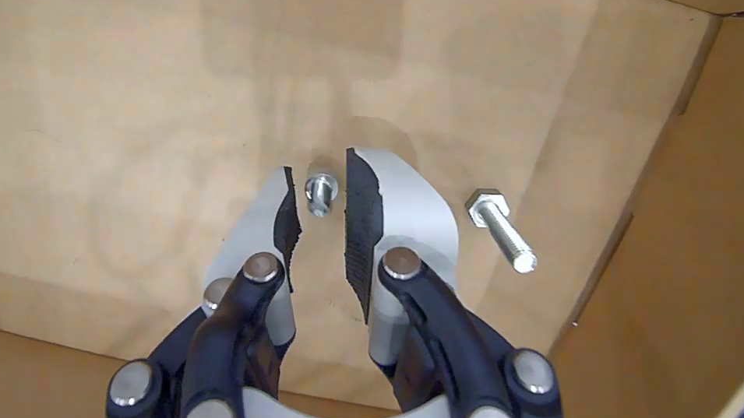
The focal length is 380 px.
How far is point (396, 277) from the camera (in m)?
0.08
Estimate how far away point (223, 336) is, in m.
0.07
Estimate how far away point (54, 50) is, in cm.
13.1
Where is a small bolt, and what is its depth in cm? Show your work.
Location: (320, 194)
Edge pixels: (321, 171), (321, 216)
Span in pixels = 216 - 171 = 45 px
True span ~ 1.6 cm
Distance from the camera = focal length * true span / span in pixels = 380 * 1.6 / 45 = 13.5 cm
